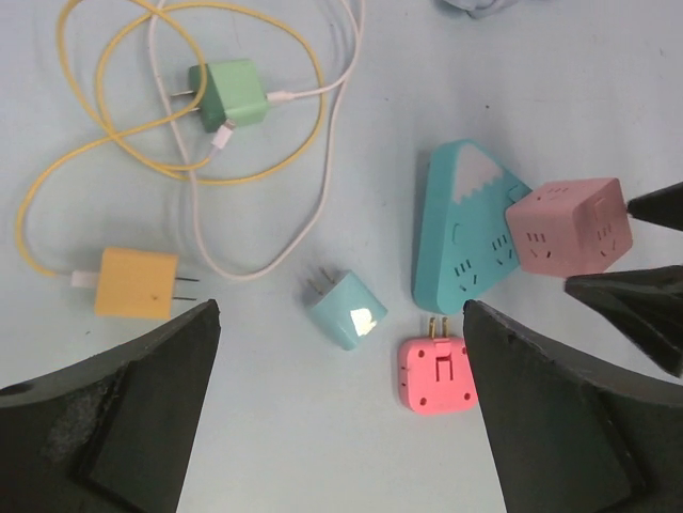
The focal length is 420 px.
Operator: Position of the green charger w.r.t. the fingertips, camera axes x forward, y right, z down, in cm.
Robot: [13.5, -7.3, -12.9]
